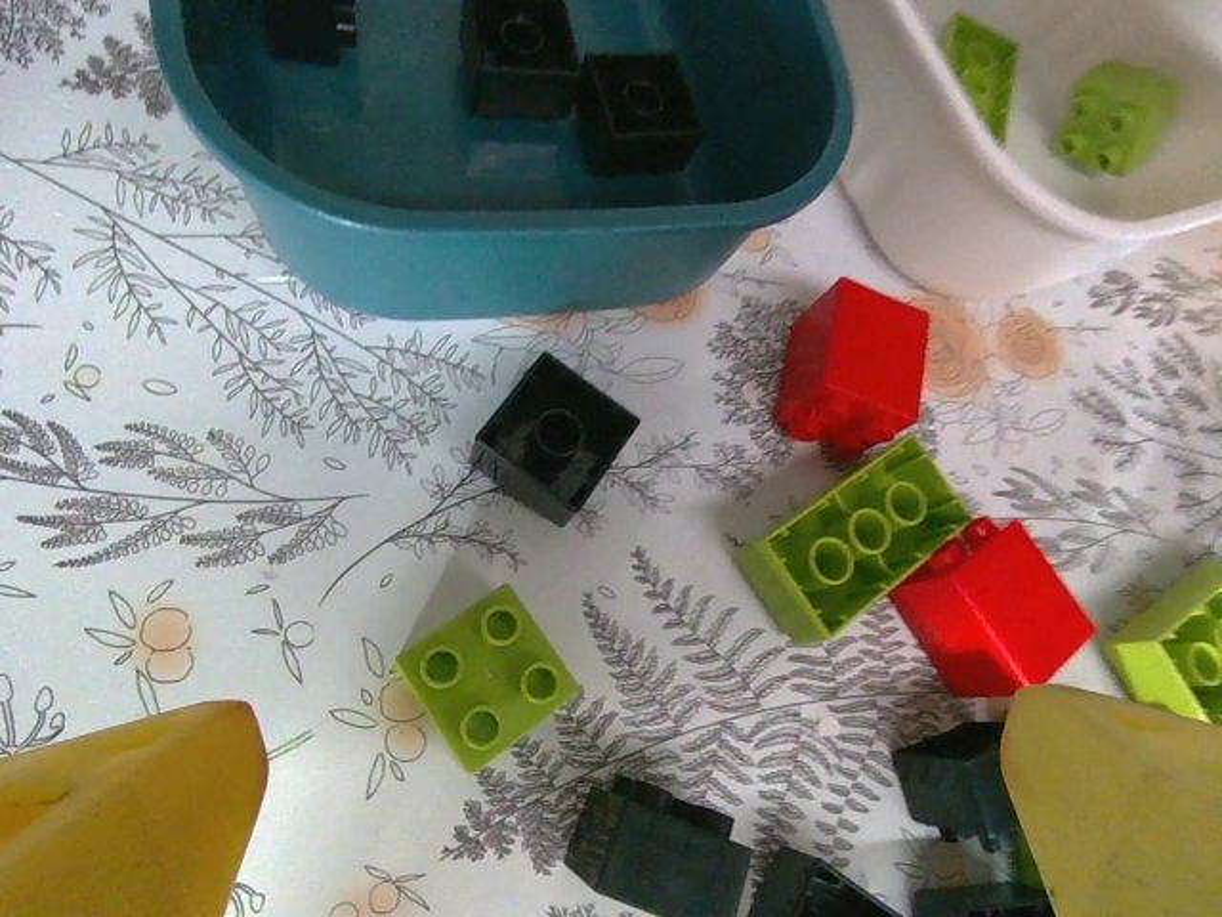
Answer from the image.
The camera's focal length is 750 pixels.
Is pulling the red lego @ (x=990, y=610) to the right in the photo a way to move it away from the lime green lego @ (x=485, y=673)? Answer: Yes
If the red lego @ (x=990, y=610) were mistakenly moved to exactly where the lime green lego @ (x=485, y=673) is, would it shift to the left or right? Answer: Left
